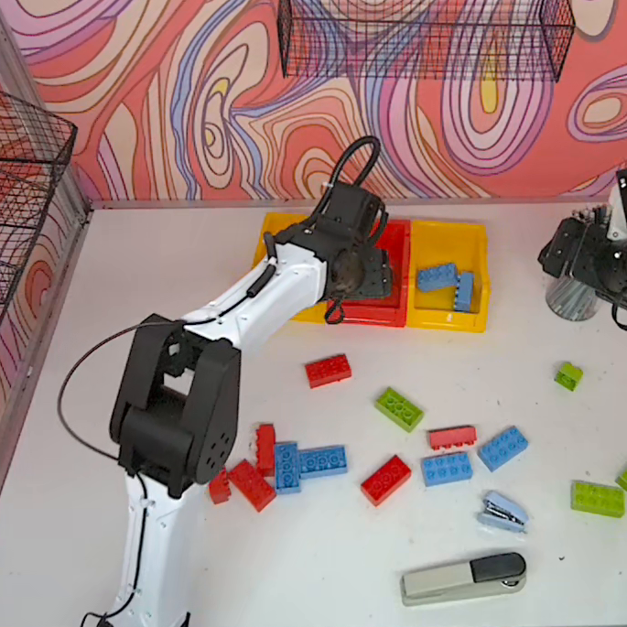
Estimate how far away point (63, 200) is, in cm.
123.3
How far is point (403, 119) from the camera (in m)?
1.167
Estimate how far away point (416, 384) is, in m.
0.995
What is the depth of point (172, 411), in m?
0.563
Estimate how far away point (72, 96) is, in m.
1.111
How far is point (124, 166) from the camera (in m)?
1.213
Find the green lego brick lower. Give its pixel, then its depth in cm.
(604, 501), 86.7 cm
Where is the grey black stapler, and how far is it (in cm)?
(502, 571), 78.0 cm
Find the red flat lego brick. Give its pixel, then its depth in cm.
(446, 437), 92.5 cm
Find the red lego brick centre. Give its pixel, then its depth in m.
(378, 485), 0.878 m
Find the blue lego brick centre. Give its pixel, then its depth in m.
(448, 467), 0.902 m
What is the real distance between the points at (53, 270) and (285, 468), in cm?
60.0
